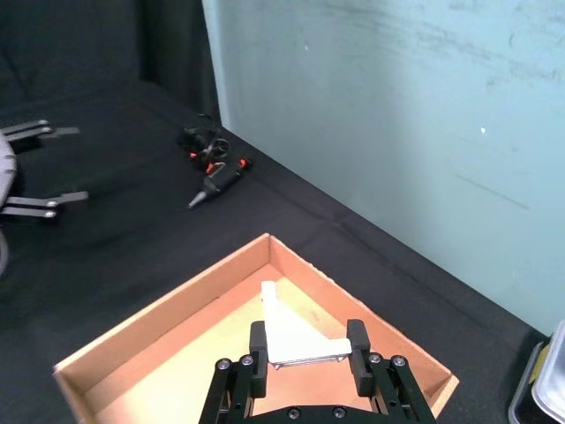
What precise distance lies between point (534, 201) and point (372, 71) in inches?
13.90

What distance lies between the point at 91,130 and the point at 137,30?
338mm

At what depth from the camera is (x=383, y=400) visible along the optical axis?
118mm

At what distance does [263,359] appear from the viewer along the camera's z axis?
0.459ft

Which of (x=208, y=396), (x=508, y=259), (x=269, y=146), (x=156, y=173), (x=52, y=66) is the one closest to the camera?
(x=208, y=396)

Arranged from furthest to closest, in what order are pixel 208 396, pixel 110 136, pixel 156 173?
pixel 110 136 > pixel 156 173 > pixel 208 396

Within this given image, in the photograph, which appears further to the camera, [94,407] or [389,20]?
[389,20]

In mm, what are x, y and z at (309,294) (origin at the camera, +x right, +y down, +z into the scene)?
(27, 79, 337)

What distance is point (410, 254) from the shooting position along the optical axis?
38.8 cm

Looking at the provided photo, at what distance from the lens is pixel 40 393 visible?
0.858 ft

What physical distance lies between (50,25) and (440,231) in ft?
2.832

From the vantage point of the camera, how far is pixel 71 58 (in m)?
0.717

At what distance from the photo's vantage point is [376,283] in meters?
0.358

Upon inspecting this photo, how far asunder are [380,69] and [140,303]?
1.848 feet

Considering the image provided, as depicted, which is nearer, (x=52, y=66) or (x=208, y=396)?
(x=208, y=396)

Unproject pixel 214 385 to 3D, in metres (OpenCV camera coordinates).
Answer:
(-0.025, 0.063, 0.125)

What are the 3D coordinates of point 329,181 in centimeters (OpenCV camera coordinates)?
(12.1, -7.9, 87.9)

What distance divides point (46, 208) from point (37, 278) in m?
0.102

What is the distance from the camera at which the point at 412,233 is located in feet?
2.427

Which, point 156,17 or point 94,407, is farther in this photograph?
point 156,17

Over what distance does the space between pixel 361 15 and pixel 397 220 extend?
411 mm

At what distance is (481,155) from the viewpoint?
1.840 ft

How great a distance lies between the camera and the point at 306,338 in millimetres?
152
